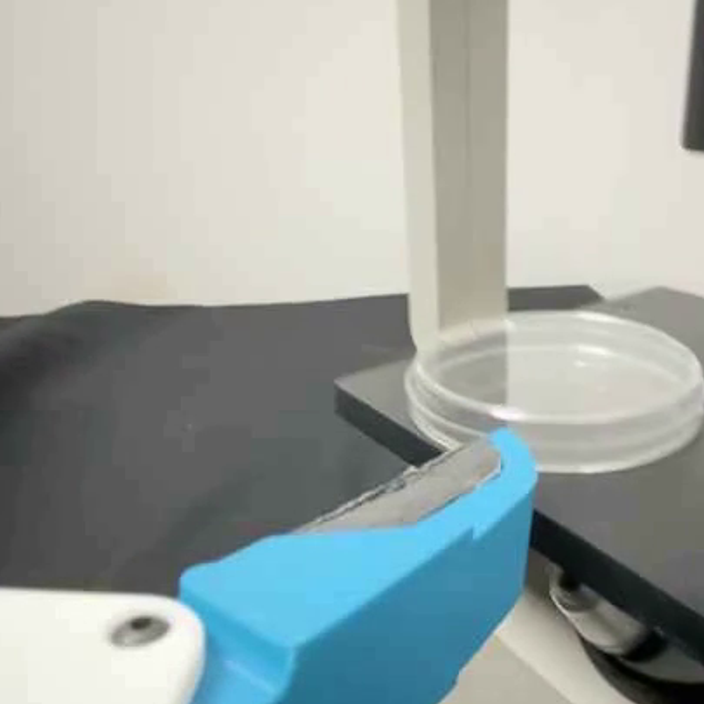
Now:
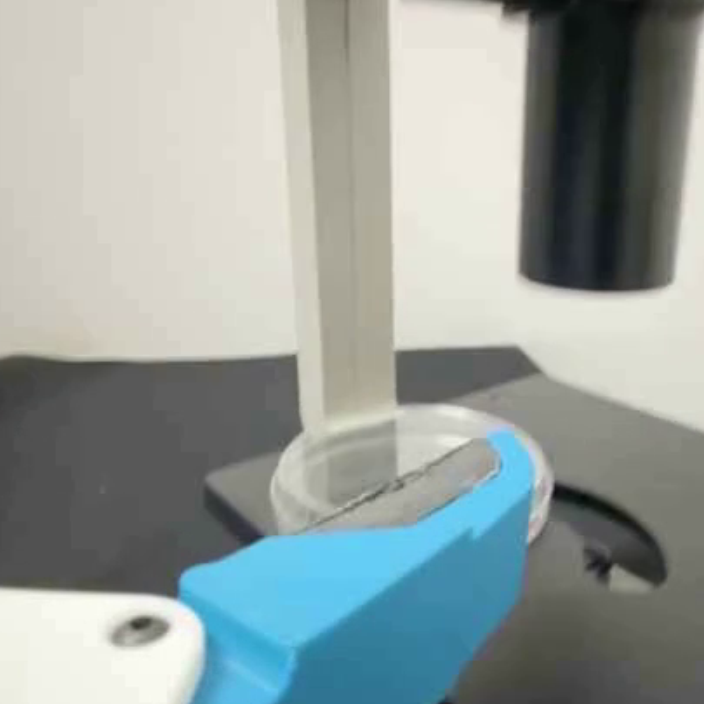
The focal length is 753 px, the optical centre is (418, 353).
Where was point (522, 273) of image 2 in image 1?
[687, 145]
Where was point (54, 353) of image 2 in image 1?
[126, 300]
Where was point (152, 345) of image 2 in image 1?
[220, 291]
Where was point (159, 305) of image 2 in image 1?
[226, 250]
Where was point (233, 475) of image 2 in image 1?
[365, 379]
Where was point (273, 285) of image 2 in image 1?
[338, 229]
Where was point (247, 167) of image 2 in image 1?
[311, 107]
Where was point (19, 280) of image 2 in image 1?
[91, 227]
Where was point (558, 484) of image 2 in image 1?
out of view
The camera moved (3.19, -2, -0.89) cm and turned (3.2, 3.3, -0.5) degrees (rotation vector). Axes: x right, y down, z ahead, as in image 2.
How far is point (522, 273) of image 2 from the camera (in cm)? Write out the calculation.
In image 1: (687, 145)
Lens distortion: small
Without the rotation = (687, 145) rotated by (-3.2, -3.3, 0.5) degrees = (637, 195)
Shift in x = 637 - 522 = 115 px
Pixels from centre = 637 - 418 = 219 px
Depth = (focal length · move right - pixels from centre · move ahead) / shift = (753 · 3.19 - 219 · (-0.89)) / 115 = (2402.07 - (-194.91)) / 115 = 2596.98 / 115 = 22.6 cm
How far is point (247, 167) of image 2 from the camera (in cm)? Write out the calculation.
In image 1: (311, 107)
Lens distortion: small
Without the rotation = (311, 107) rotated by (-3.2, -3.3, 0.5) degrees = (270, 150)
Shift in x = 270 - 247 = 23 px
Pixels from centre = 270 - 418 = -148 px
Depth = (focal length · move right - pixels from centre · move ahead) / shift = (753 · 3.19 - (-148) · (-0.89)) / 23 = (2402.07 - 131.72) / 23 = 2270.35 / 23 = 98.7 cm
